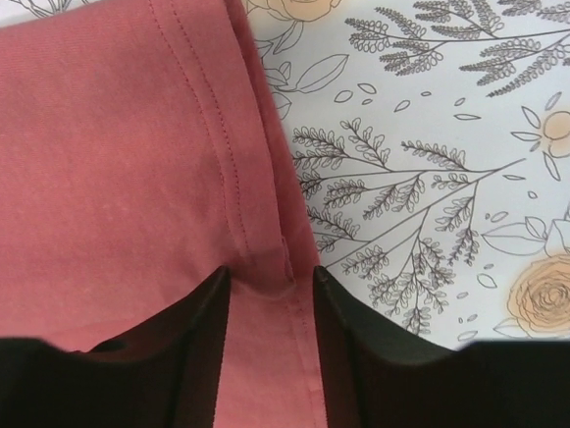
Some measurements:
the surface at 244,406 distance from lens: 183 mm
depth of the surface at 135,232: 148 mm
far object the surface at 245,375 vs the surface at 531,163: the surface at 245,375
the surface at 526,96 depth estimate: 140 mm
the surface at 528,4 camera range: 131 mm
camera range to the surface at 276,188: 144 mm
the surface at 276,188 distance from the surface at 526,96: 95 mm
